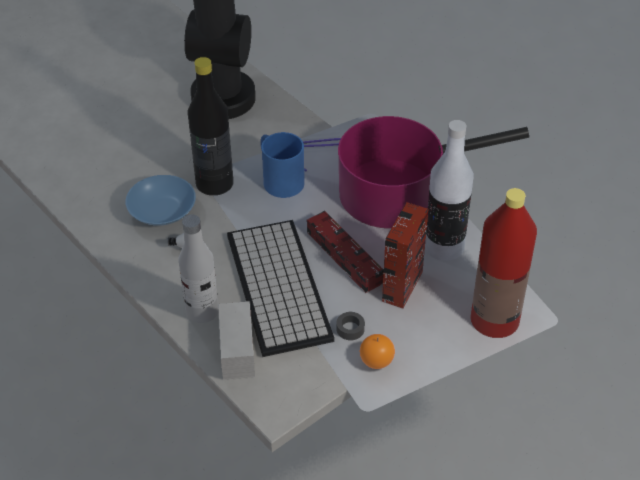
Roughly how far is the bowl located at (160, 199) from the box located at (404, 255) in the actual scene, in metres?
Roughly 0.55 m
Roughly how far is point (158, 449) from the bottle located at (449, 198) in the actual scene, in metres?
Roughly 1.17 m
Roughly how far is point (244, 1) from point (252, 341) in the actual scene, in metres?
Roughly 2.40 m
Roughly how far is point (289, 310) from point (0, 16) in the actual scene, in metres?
Roughly 1.14 m
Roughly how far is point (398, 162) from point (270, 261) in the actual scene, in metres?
Roughly 0.38 m
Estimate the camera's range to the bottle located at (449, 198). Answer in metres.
Roughly 2.03 m
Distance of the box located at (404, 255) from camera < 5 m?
Yes
